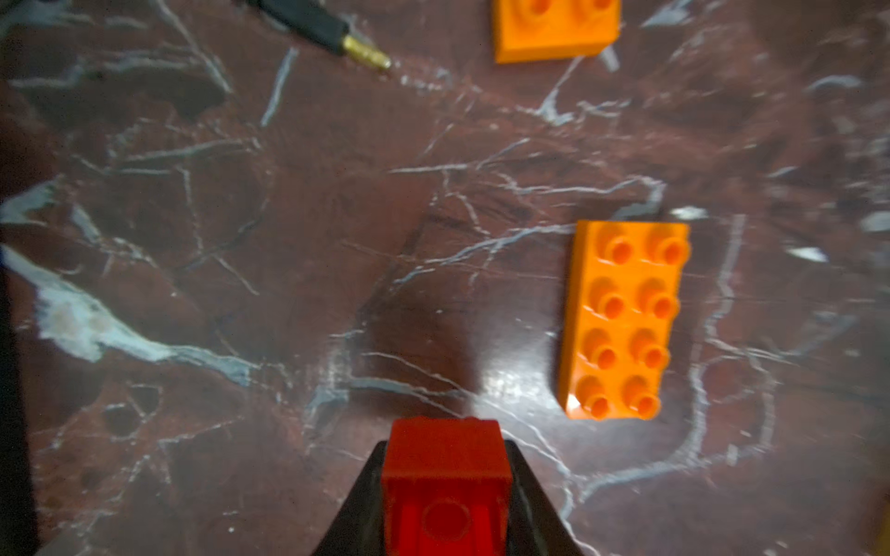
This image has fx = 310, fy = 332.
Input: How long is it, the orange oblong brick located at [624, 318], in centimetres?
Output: Approximately 6.0 centimetres
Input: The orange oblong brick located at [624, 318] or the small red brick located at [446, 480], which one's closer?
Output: The small red brick
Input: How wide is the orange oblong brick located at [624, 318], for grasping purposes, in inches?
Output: Approximately 1.4 inches
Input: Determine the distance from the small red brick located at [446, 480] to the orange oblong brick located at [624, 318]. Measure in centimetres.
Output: Approximately 7.2 centimetres
